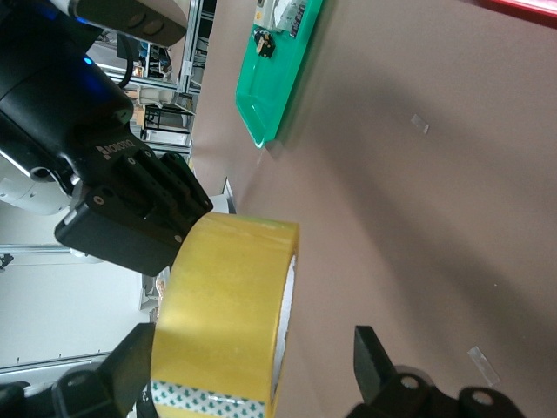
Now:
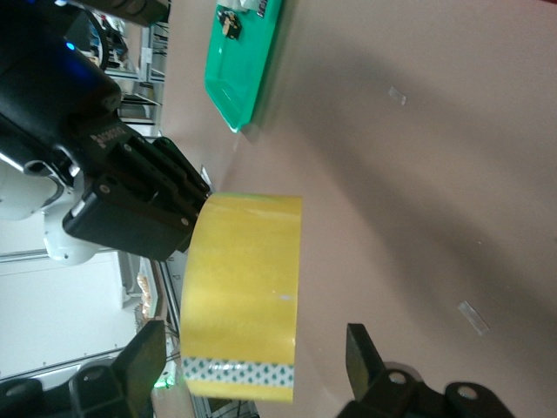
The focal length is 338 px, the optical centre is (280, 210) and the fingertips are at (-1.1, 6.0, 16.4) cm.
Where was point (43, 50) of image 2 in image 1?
[60, 64]
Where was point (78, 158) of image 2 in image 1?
[79, 167]
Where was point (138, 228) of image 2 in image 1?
[128, 239]
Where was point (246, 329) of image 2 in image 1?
[219, 358]
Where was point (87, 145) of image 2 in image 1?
[90, 156]
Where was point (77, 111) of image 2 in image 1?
[85, 122]
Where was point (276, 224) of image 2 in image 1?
[264, 250]
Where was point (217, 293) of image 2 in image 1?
[193, 317]
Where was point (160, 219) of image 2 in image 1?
[152, 234]
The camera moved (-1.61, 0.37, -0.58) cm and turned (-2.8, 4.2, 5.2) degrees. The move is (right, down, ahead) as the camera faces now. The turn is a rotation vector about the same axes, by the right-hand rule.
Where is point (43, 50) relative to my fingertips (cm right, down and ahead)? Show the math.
In image 1: (60, 64)
Lens distortion: small
Corrected for the turn = (60, 64) rotated by (2.8, -4.2, -5.2) degrees = (3, 59)
Disparity in x = 3 - 43 = -40 px
Pixels from centre = 3 - 280 = -277 px
Depth = (focal length * move right - pixels from centre * move ahead) / disparity = (338 * (-1.61) - (-277) * (-0.58)) / (-40) = (-544.18 - 160.66) / (-40) = -704.84 / (-40) = 17.6 cm
Right of the camera ~ -12.5 cm
Down from the camera ~ -8.4 cm
Offset = (right, down, depth) - fingertips = (-12.5, -8.4, 17.6) - (-1.1, 6.0, 16.4) = (-11.4, -14.4, 1.2) cm
Between the fingers? no
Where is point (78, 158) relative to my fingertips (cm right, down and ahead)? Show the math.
In image 1: (79, 167)
Lens distortion: small
Corrected for the turn = (79, 167) rotated by (2.8, -4.2, -5.2) degrees = (38, 168)
Disparity in x = 38 - 78 = -40 px
Pixels from centre = 38 - 280 = -242 px
Depth = (focal length * move right - pixels from centre * move ahead) / disparity = (338 * (-1.61) - (-242) * (-0.58)) / (-40) = (-544.18 - 140.36) / (-40) = -684.54 / (-40) = 17.1 cm
Right of the camera = (x - centre x) * depth / focal length = (78 - 280) * 17.1 / 338 = -10.2 cm
Down from the camera = (y - centre y) * depth / focal length = (158 - 210) * 17.1 / 338 = -2.6 cm
Offset = (right, down, depth) - fingertips = (-10.2, -2.6, 17.1) - (-1.1, 6.0, 16.4) = (-9.1, -8.6, 0.7) cm
Between the fingers? no
